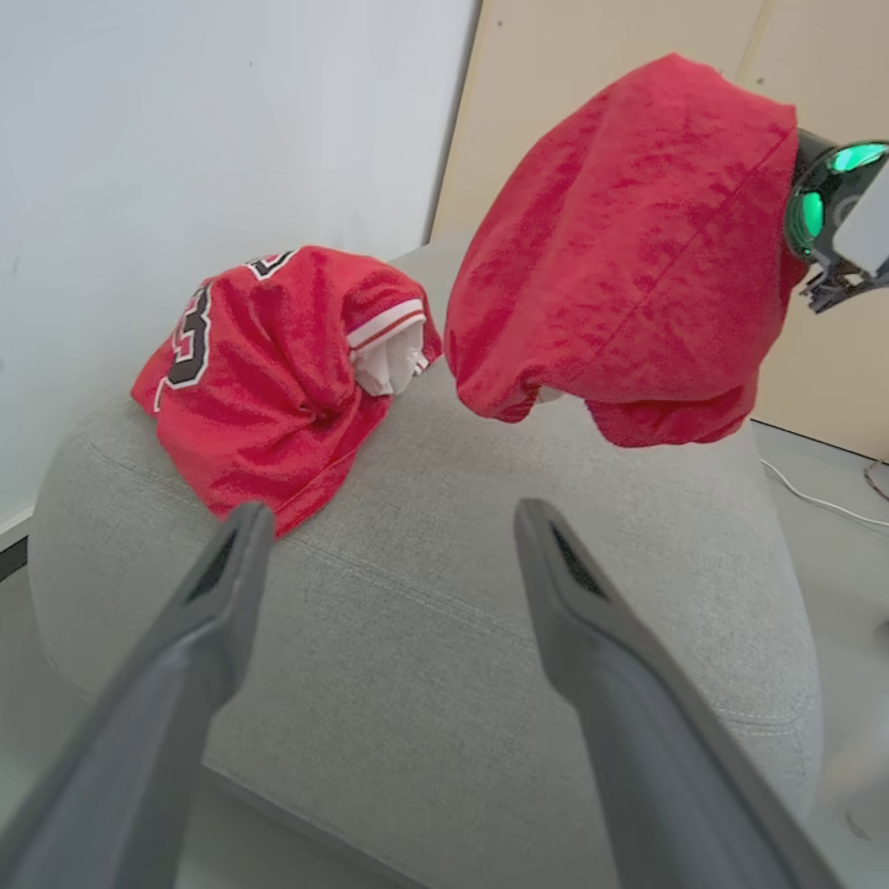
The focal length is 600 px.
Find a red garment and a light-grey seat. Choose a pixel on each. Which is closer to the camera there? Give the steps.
Red garment: at (627, 279), depth ≈ 23.3 cm
Light-grey seat: at (396, 732), depth ≈ 35.5 cm
Compare the depths: 23.3 < 35.5
Answer: red garment
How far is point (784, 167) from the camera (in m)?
0.211
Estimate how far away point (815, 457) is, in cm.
143.0
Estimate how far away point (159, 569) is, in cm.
38.2
